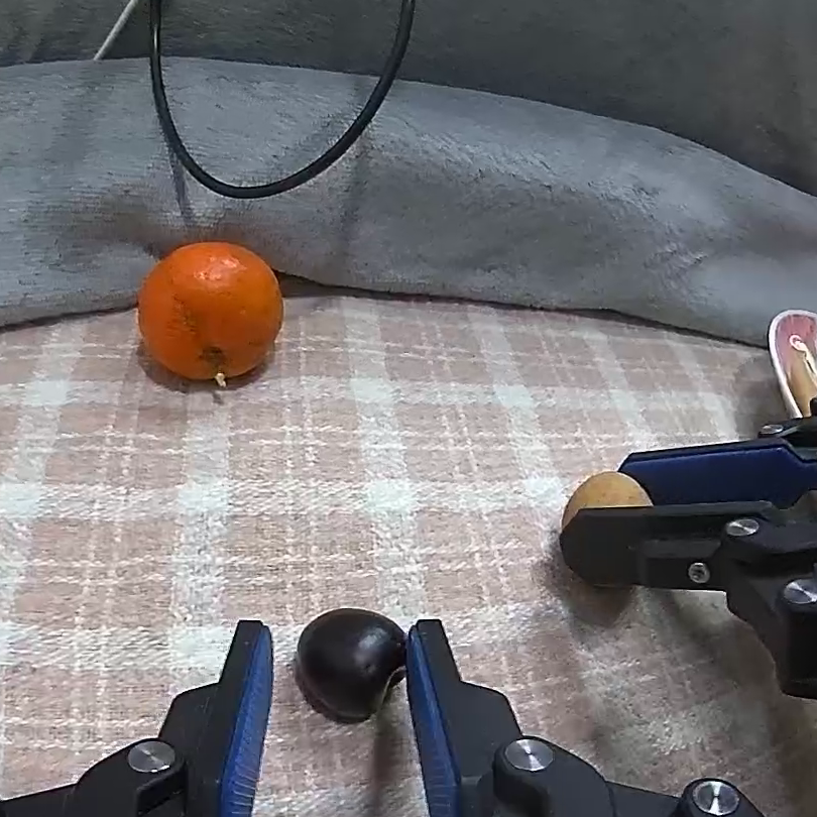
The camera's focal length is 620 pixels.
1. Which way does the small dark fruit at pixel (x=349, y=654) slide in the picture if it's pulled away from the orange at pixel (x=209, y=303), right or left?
right
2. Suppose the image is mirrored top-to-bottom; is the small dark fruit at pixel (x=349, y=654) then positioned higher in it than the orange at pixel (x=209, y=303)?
yes
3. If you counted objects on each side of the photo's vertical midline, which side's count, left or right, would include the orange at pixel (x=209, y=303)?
left
